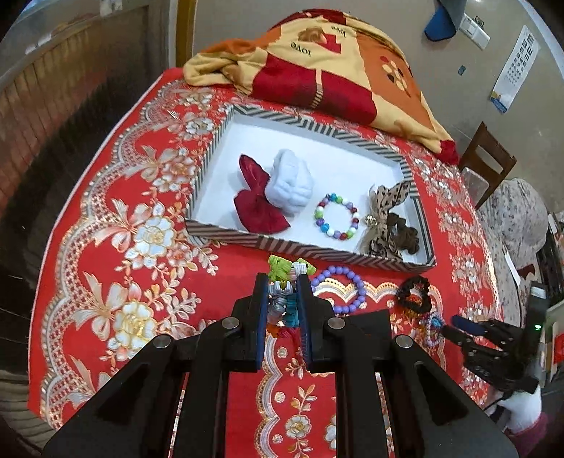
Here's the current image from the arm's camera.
Between point 131,181 and point 264,124, which is nearer the lens? Answer: point 131,181
Which is the more faraway one, point 150,97 or point 389,288? Answer: point 150,97
Give me the direct distance from point 264,124 to point 158,326. Answer: approx. 0.330 metres
